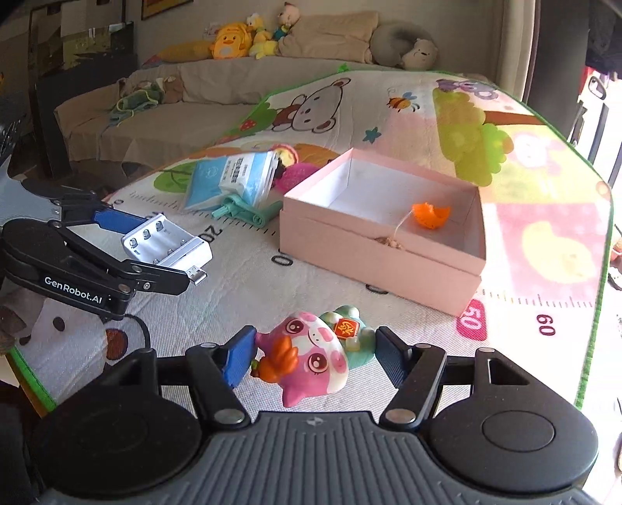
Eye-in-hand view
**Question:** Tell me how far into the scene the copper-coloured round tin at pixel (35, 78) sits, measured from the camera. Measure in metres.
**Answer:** Not in the image.

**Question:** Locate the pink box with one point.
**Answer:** (383, 237)

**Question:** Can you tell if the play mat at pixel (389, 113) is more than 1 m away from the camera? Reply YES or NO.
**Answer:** NO.

